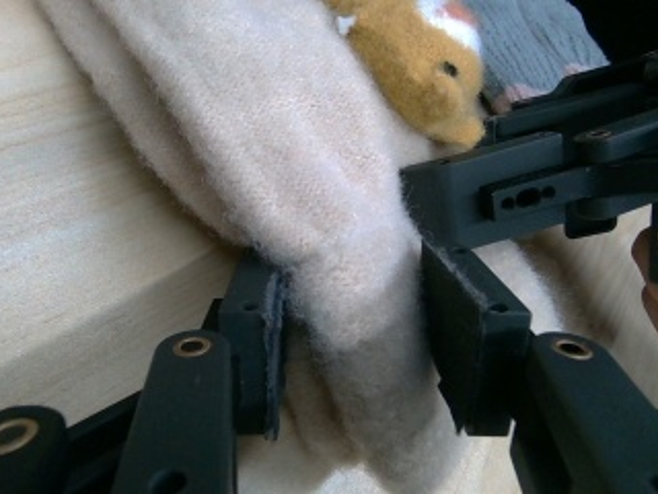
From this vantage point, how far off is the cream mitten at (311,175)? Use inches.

3.3 in

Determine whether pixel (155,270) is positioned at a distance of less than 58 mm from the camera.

no

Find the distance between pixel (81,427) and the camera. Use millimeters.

59 mm

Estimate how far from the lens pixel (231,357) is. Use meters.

0.066 m

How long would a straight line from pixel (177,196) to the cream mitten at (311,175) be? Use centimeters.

3.2 cm

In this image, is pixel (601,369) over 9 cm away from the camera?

no

